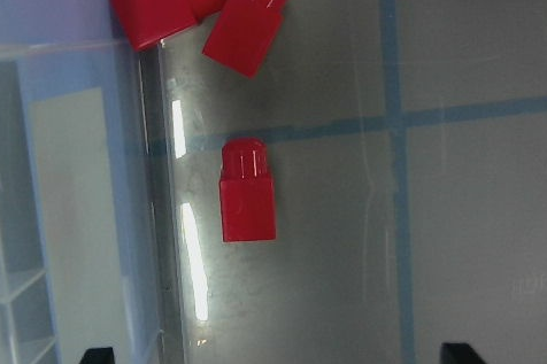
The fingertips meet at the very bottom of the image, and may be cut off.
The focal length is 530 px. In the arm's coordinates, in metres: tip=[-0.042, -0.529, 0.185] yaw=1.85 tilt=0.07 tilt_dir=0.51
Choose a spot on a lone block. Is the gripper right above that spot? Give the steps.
Lone block: pixel (247, 191)
Where the gripper would land: (252, 221)
Error right in the picture ≈ -0.002 m
Error up in the picture ≈ 0.018 m
Picture right, in the arm's axes = (cos(yaw), sin(yaw)) = (cos(1.85), sin(1.85)) = (-0.276, 0.961)
Picture up, in the arm's axes = (-sin(yaw), cos(yaw)) = (-0.961, -0.276)
Move = error right * picture right + error up * picture up = -0.002 * (-0.276, 0.961) + 0.018 * (-0.961, -0.276) = (-0.017, -0.007) m
Goal = tip + move = (-0.042, -0.529) + (-0.017, -0.007) = (-0.059, -0.536) m
Distance to move = sqrt((-0.017)^2 + (-0.007)^2) = 0.018 m
Lined up (within 0.02 m)? 0.018 < 0.02, so yes
